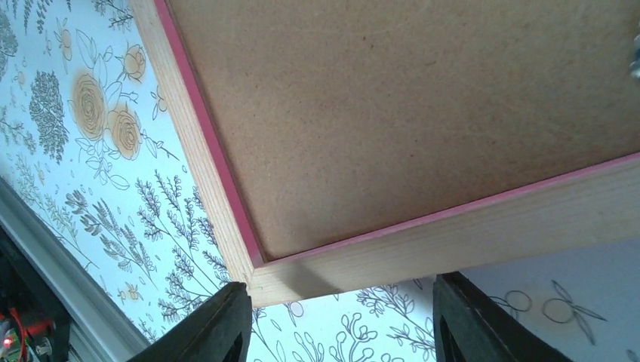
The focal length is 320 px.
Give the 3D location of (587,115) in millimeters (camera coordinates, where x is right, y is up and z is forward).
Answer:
(54, 14, 65)

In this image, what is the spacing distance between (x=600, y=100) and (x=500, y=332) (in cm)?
5.0

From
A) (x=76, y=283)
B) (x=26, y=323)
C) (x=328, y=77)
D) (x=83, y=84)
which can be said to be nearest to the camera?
(x=328, y=77)

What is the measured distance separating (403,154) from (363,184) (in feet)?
0.05

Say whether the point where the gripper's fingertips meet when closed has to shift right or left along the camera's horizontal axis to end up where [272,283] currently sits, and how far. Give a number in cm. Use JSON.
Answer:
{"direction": "left", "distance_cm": 1.9}

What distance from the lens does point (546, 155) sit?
70mm

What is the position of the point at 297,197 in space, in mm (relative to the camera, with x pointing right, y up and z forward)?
(-8, -5, 108)

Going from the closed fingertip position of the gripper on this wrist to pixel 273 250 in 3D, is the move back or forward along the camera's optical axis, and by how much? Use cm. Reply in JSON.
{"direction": "forward", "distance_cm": 2.3}

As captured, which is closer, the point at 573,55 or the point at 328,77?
the point at 573,55

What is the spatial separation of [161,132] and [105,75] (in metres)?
0.06

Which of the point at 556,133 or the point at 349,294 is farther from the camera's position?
the point at 349,294

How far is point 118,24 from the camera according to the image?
16.4 centimetres

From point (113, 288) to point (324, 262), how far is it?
187 millimetres

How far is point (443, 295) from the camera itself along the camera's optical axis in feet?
0.27

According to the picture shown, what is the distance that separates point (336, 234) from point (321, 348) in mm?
56

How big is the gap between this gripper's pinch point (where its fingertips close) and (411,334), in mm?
35

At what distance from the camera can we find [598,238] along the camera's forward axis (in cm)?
6.4

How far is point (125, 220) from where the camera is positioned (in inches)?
7.56

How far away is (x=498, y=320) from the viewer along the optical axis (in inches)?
2.54

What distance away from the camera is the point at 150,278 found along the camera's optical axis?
0.19 meters

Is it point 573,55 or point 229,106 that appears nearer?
point 573,55

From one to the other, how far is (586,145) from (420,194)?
0.119ft

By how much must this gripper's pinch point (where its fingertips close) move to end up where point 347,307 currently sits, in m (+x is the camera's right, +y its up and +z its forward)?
(0.008, -0.011, 0.024)

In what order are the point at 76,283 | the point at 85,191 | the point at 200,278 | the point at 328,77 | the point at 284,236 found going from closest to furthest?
the point at 328,77 < the point at 284,236 < the point at 200,278 < the point at 85,191 < the point at 76,283

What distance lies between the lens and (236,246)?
12.2 centimetres

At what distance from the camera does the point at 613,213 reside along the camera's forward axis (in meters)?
0.06

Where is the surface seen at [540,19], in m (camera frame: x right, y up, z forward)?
(0.045, 0.034, 0.066)
